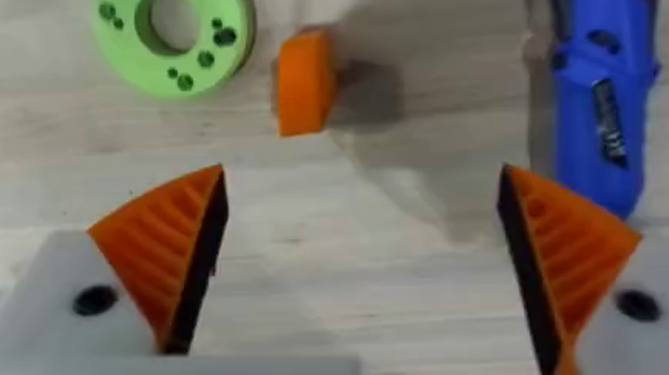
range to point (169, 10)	32.8cm
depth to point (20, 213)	39.3cm
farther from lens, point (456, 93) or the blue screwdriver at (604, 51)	Point (456, 93)
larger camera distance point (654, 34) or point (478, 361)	Point (478, 361)
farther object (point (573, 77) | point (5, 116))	Point (5, 116)
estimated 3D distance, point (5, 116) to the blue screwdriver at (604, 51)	35.9cm
